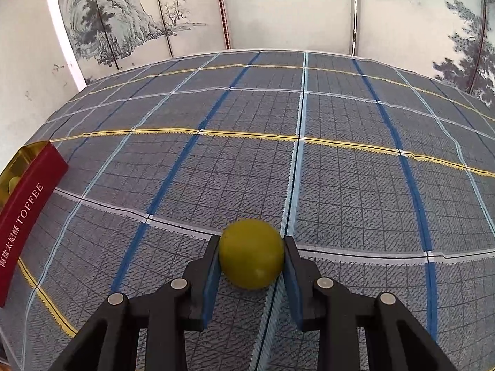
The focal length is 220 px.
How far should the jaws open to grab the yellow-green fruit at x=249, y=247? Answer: 3.1 centimeters
